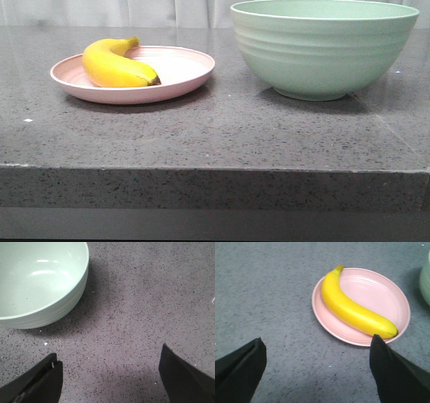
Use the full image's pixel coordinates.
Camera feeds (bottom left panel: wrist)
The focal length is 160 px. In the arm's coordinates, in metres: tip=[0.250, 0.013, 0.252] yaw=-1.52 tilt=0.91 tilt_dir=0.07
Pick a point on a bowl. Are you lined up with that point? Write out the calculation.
Bowl: pixel (37, 279)
Where the gripper would land if lowered straight down: (114, 392)
Offset right in the picture ≈ -0.143 m
Offset up in the picture ≈ 0.205 m
Picture right, in the arm's axes = (cos(yaw), sin(yaw)) = (cos(-1.52), sin(-1.52)) = (0.051, -0.999)
Picture up, in the arm's axes = (-sin(yaw), cos(yaw)) = (0.999, 0.051)
Move = offset right × picture right + offset up × picture up = -0.143 × (0.051, -0.999) + 0.205 × (0.999, 0.051) = (0.198, 0.153) m
Target = tip + move = (0.250, 0.013) + (0.198, 0.153) = (0.448, 0.166) m
Distance to move = √(0.198² + 0.153²) = 0.250 m
Lined up (within 0.02 m)? 0.250 ≥ 0.02, so no
